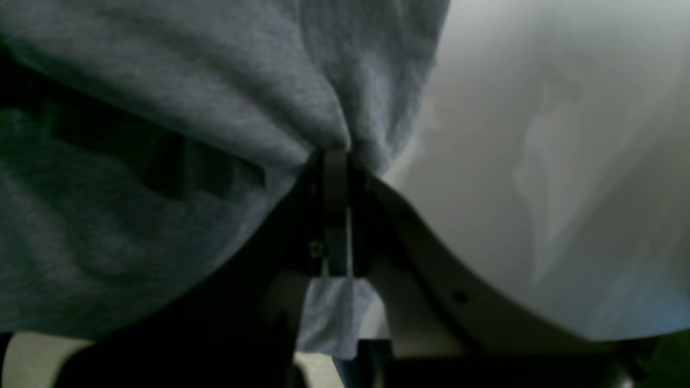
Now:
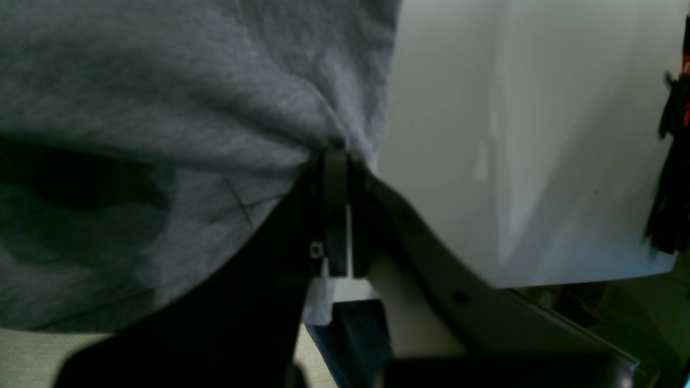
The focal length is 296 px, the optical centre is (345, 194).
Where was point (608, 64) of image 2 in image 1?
[659, 115]
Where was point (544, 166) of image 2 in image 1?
[589, 216]
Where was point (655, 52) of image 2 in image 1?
out of view
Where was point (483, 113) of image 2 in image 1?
[523, 163]
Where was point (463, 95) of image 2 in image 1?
[502, 146]
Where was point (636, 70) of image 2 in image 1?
out of view
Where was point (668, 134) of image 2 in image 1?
out of view
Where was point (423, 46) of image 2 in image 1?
[464, 102]
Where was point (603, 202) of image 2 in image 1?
[658, 256]
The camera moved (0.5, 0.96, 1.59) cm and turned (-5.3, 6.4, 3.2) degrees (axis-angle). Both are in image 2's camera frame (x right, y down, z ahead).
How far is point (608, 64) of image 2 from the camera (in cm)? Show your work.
Match in image 1: (659, 115)
Lens distortion: small
Corrected for the turn = (659, 115) rotated by (5.3, -6.4, -3.2) degrees = (599, 79)
Parallax in y = 79 − 64 = 15 px
Pixels from centre = 79 − 194 = -115 px
Depth = (focal length × move down − pixels from centre × move ahead) / parallax = (296 × 0.96 − (-115) × 1.59) / 15 = (284.16 − (-182.85)) / 15 = 467.01 / 15 = 31.1 cm
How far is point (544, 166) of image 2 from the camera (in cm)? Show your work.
Match in image 1: (589, 216)
Lens distortion: small
Corrected for the turn = (589, 216) rotated by (5.3, -6.4, -3.2) degrees = (538, 176)
Parallax in y = 176 − 166 = 10 px
Pixels from centre = 176 − 194 = -18 px
Depth = (focal length × move down − pixels from centre × move ahead) / parallax = (296 × 0.96 − (-18) × 1.59) / 10 = (284.16 − (-28.62)) / 10 = 312.78 / 10 = 31.3 cm
